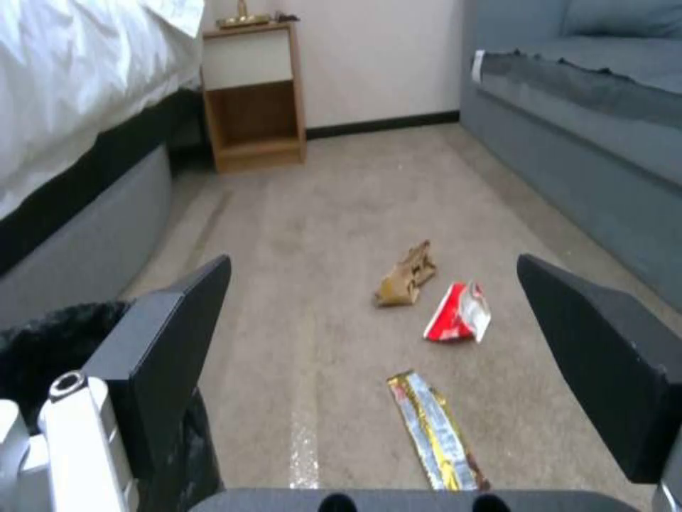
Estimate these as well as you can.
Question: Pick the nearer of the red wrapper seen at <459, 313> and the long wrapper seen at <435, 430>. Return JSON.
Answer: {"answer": "long wrapper"}

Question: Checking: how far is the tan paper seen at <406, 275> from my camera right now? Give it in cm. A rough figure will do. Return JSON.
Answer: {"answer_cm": 78}

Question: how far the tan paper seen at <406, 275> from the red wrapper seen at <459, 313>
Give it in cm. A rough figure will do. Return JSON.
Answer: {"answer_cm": 15}

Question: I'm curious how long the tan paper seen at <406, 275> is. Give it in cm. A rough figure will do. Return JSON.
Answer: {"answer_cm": 16}

